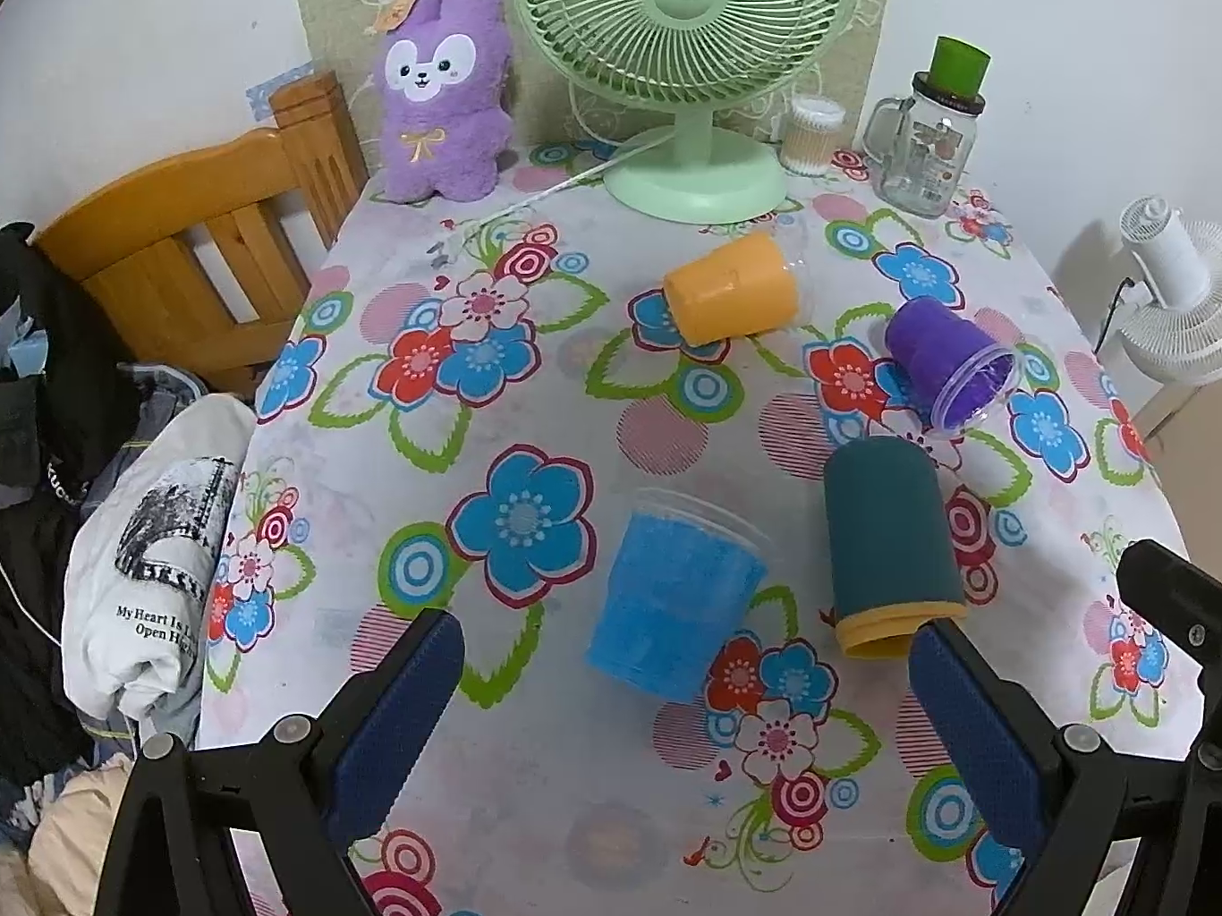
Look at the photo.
[request] Could you work out how the purple plush at (445, 94) must move to reach the blue cup at (678, 595), in terms of the camera's left/right, up/down and forward/back?
[reply] Right 20.5 cm, down 37.4 cm and back 15.2 cm.
[request] For the purple cup at (946, 362) to end up at the purple plush, does it shift right or left?
[reply] Left.
[request] Which direction, right or left, would a robot push the purple plush to get it to the cotton swab jar?
[reply] Right.
[request] Is the orange cup at (736, 291) positioned on the right or on the left of the purple cup at (946, 362), as seen in the image?
[reply] Left.
[request] To place the green fan at the purple plush, which direction across the image would it travel, left or right?
[reply] Left.
[request] Picture-wise, does getting the green fan to the orange cup at (736, 291) require moving it down or up?
[reply] Down.
[request] With the purple cup at (946, 362) as the destination, does the cotton swab jar travel closer to the camera or farther from the camera?
[reply] Closer.
